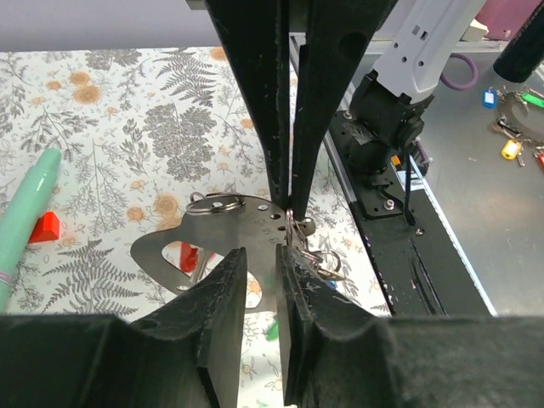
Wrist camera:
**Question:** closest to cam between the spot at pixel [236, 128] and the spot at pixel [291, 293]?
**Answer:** The spot at pixel [291, 293].

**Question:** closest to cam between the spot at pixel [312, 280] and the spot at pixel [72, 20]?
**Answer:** The spot at pixel [312, 280].

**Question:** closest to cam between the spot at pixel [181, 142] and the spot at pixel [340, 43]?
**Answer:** The spot at pixel [340, 43].

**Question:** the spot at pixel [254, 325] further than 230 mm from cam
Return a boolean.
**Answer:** True

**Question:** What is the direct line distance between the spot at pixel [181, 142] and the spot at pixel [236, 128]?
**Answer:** 87 mm.

